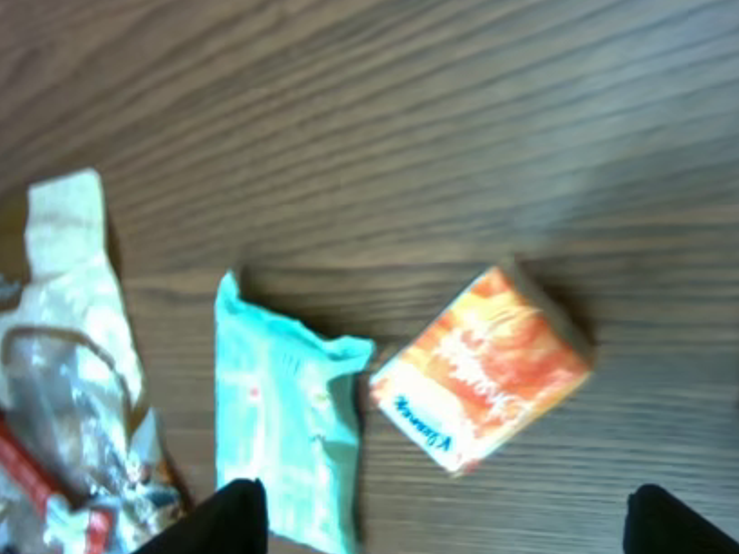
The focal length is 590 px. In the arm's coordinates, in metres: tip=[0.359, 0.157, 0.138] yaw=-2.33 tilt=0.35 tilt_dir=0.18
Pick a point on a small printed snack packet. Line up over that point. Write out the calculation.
Small printed snack packet: at (495, 362)
Going straight down, the gripper lands at: (549, 324)
Offset right in the image ≈ -0.020 m
Offset up in the image ≈ -0.016 m
Image right, in the arm's axes = (cos(yaw), sin(yaw)) = (cos(-2.33), sin(-2.33)) = (-0.688, -0.725)
Image up, in the arm's axes = (-sin(yaw), cos(yaw)) = (0.725, -0.688)
Move = offset right · image right + offset up · image up = -0.020 · (-0.688, -0.725) + (-0.016) · (0.725, -0.688) = (0.002, 0.026) m
Target = tip + move = (0.359, 0.157) + (0.002, 0.026) = (0.361, 0.183) m
Length of the move = √(0.002² + 0.026²) = 0.026 m
Already lined up (within 0.02 m)? 0.026 ≥ 0.02, so no
